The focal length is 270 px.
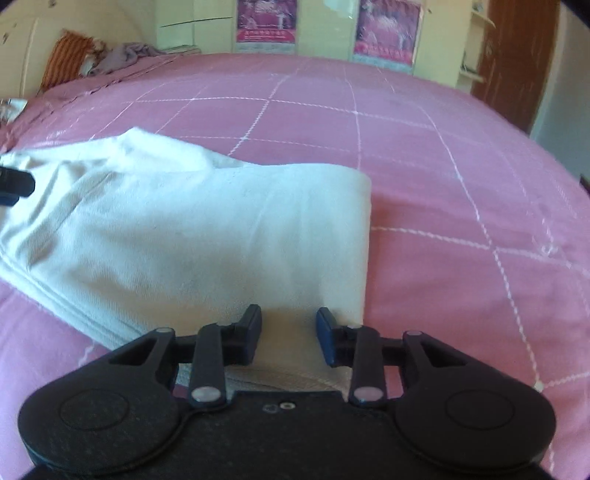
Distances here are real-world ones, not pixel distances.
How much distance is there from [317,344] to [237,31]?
1910 millimetres

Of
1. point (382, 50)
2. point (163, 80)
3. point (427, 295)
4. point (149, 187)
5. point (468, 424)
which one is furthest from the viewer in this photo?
point (382, 50)

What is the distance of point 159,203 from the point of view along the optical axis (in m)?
0.203

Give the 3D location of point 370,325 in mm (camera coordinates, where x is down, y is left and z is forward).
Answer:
(44, -48, 156)

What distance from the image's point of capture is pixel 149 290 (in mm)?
154

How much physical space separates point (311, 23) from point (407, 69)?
26.44 inches

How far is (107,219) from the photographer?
18.9cm

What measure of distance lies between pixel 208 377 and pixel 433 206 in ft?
0.909

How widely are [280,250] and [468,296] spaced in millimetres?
149

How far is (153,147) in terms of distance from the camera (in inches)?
11.47

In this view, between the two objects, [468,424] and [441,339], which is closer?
[468,424]

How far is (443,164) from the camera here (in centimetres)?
33.3

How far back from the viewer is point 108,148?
0.303m

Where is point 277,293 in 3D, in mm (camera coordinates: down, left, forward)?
(23, 7, 148)

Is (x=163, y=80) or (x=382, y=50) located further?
(x=382, y=50)

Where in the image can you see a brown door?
[516,55]

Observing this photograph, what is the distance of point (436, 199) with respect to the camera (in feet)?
0.892

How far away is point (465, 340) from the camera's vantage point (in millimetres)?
153
